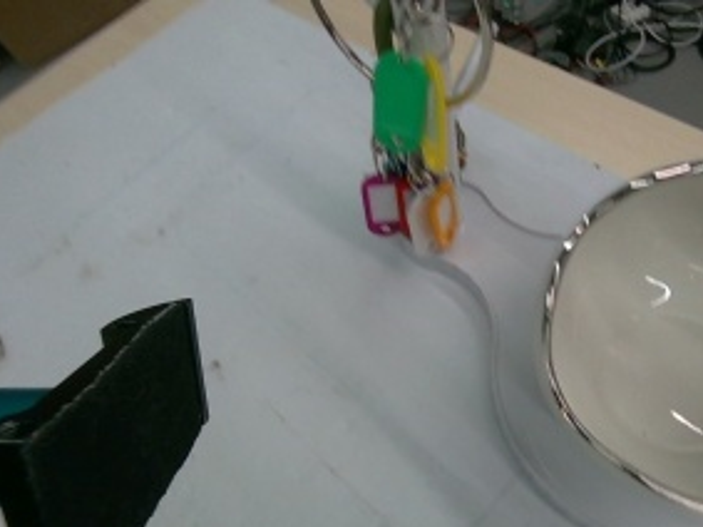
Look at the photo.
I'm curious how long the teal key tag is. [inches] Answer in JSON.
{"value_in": 1.6}
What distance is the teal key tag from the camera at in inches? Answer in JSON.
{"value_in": 8.5}
